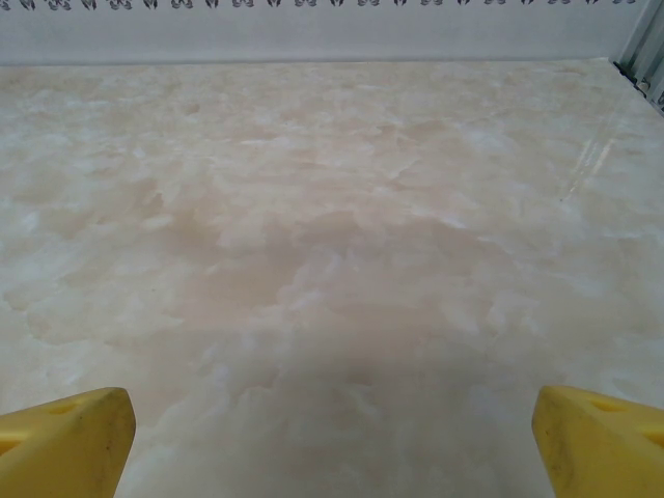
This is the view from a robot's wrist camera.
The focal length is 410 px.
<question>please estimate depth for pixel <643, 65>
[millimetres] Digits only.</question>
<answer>399</answer>
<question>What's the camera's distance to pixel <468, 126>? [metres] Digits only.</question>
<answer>0.310</answer>
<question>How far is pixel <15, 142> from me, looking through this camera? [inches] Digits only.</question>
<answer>12.0</answer>
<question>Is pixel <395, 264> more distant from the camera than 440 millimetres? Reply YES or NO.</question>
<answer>NO</answer>
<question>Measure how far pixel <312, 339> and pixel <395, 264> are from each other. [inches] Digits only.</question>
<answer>2.5</answer>
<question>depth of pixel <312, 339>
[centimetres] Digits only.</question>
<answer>19.2</answer>
